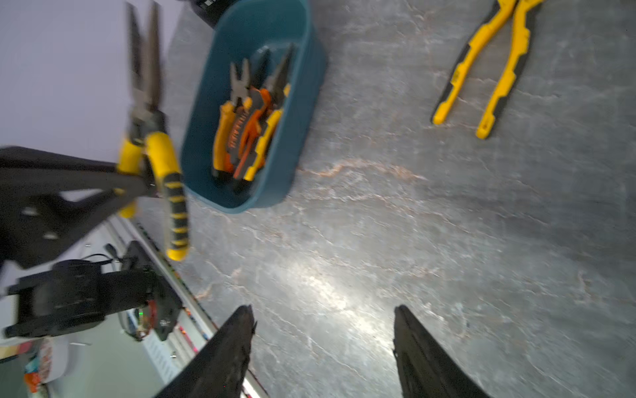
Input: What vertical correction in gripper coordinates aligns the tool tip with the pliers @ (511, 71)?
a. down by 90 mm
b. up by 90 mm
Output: b
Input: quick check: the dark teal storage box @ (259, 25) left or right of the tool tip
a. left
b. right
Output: a
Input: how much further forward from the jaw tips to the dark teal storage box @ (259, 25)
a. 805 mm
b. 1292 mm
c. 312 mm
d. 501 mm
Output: c
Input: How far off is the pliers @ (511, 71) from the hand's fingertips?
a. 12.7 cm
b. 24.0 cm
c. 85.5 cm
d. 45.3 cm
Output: b
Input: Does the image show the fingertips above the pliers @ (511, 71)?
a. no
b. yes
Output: a
